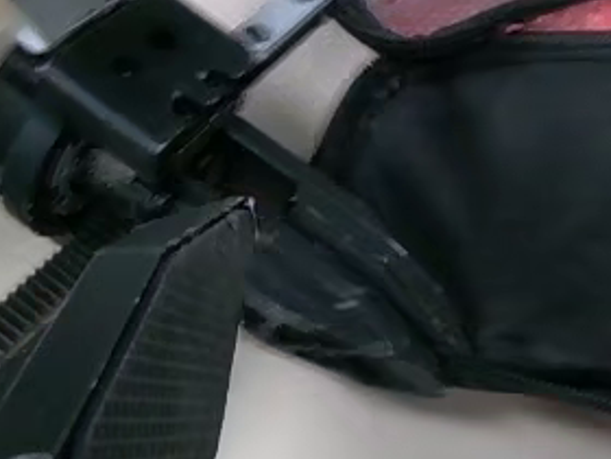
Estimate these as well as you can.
Q: Give me the depth of the spot at pixel (487, 409). Use a full sentence.
A: The depth at the spot at pixel (487, 409) is 8.1 inches.
Q: Which sits in front relative to the camera, the spot at pixel (502, 84) or the spot at pixel (317, 254)? Use a full sentence.
A: From the camera's viewpoint, the closer of the spot at pixel (502, 84) and the spot at pixel (317, 254) is the spot at pixel (317, 254).
Q: Give me the range from the camera to the spot at pixel (417, 156). Use a full sentence.
A: Relative to the camera, the spot at pixel (417, 156) sits at a depth of 9.7 inches.
Q: Please compute the straight-line distance between the spot at pixel (487, 409) and the spot at pixel (417, 156). Use a full sentence.
A: The estimated distance from the spot at pixel (417, 156) to the spot at pixel (487, 409) is 3.0 inches.
Q: From the camera's point of view, is the spot at pixel (79, 289) more than 1.4 inches away?
A: Yep.
Q: i need the depth for the spot at pixel (243, 138)
Use a full sentence.
A: Looking through the camera, the spot at pixel (243, 138) is about 7.8 inches away.
